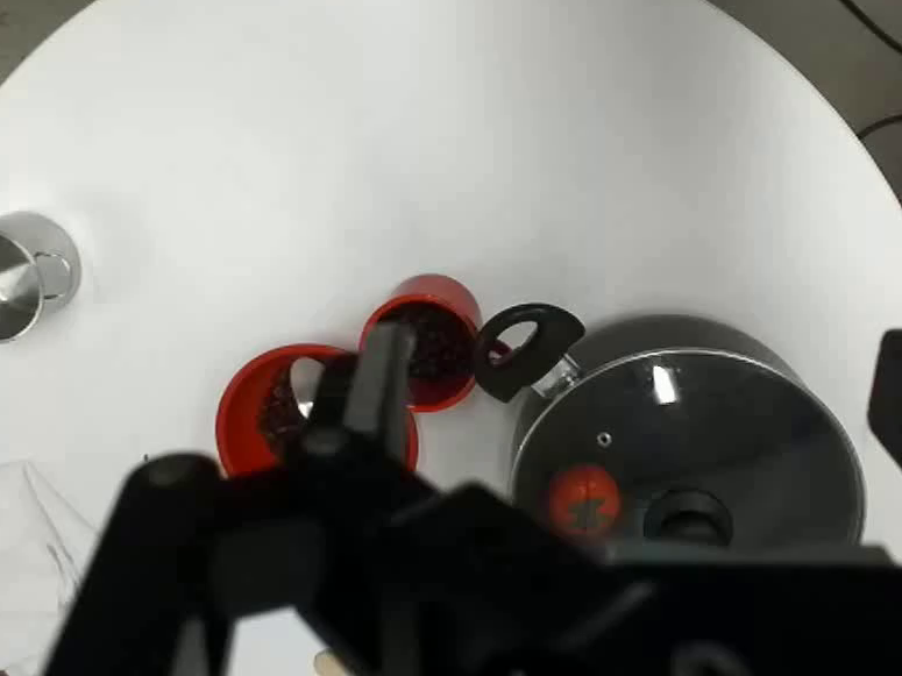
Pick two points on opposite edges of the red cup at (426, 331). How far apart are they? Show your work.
Physical span ≈ 9.6 cm
Opposite edges: (393, 291), (472, 388)
Span in the image = √((472 - 393)² + (388 - 291)²) = 125 px
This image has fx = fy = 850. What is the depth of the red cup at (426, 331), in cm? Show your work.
Depth = focal length × physical span / span in the image = 850 × 9.6 / 125 = 65.3 cm
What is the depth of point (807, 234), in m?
0.660
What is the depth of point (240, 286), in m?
0.710
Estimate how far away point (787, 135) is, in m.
0.642
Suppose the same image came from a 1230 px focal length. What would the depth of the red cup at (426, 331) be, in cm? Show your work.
Depth = focal length × physical span / span in the image = 1230 × 9.6 / 125 = 94.5 cm
